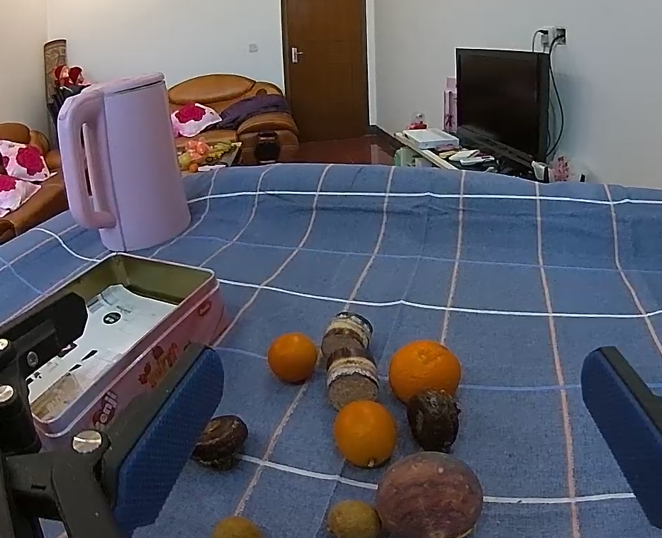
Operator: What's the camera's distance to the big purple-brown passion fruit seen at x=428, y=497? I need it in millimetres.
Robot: 170 millimetres.
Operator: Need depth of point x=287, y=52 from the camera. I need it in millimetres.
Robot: 3999 millimetres.
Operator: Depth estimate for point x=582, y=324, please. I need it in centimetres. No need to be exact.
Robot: 32 centimetres.
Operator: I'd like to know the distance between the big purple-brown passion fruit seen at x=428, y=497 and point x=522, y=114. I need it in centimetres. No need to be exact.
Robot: 176 centimetres.
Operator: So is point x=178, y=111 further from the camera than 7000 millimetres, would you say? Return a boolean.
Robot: False
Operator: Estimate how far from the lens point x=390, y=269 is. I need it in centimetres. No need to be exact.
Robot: 44 centimetres.
